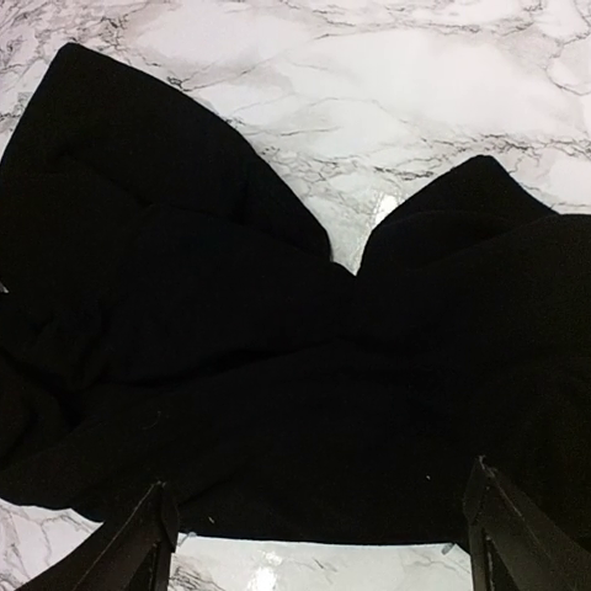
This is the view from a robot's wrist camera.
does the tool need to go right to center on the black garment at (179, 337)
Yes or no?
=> no
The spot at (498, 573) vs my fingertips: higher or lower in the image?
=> lower
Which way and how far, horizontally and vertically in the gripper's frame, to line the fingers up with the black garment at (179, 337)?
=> left by 64 mm, then down by 22 mm
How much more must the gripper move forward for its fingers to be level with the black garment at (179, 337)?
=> 112 mm
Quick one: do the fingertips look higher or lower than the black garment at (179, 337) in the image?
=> lower
